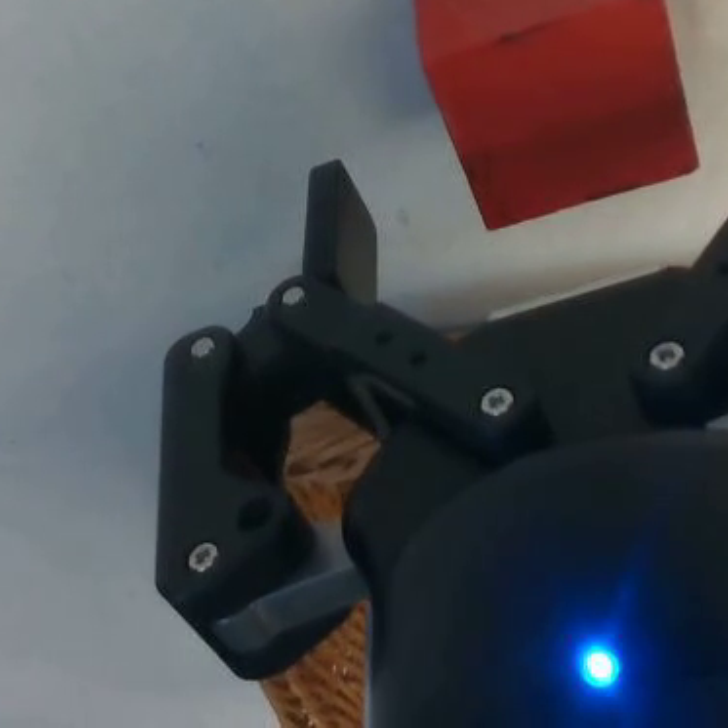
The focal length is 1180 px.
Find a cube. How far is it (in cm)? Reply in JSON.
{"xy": [555, 45], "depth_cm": 23.1}
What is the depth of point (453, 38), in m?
0.237
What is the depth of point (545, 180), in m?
0.254
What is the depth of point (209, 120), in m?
0.300
